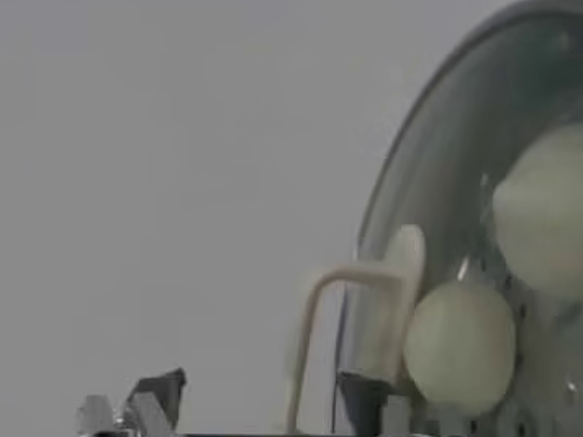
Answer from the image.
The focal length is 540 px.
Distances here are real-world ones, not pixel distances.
The estimated distance from the point at 403,223 to the point at 289,225 is 20 cm.
The point at 318,210 sits 51 cm from the camera.
The point at 570,414 has a depth from the camera of 26 cm.
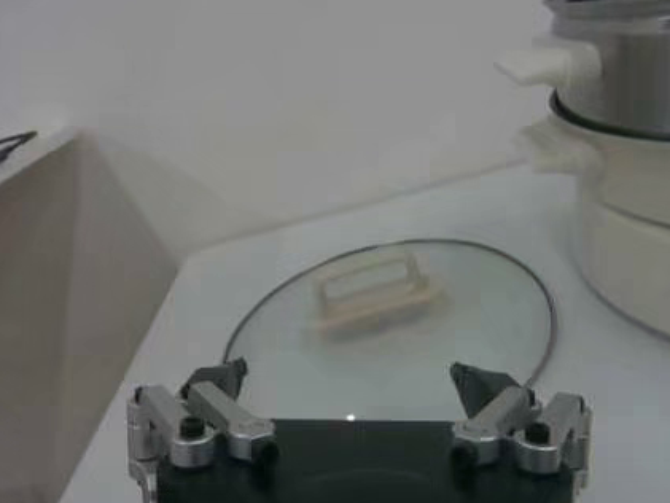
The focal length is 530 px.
The estimated distance from the cover located at 457,330 to the point at 29,153 is 49 cm.
The point at 151,174 sits 68 cm from the camera.
The cover located at 457,330 has a depth from the camera of 43 cm.
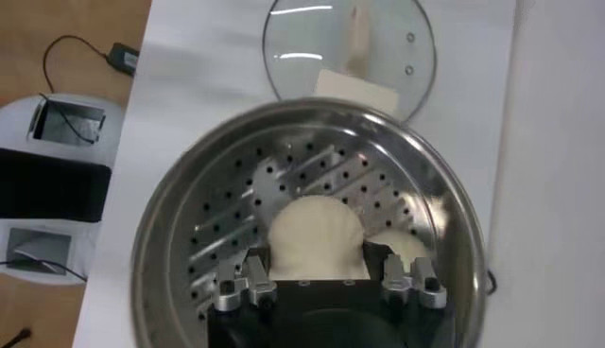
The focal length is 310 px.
The estimated distance from the cream-white baozi located at 317,232 to the point at 450,113 is 40 cm.
The cream-white baozi located at 317,232 sits 21 cm from the camera.
The point at 502,255 has a depth from the camera of 48 cm.
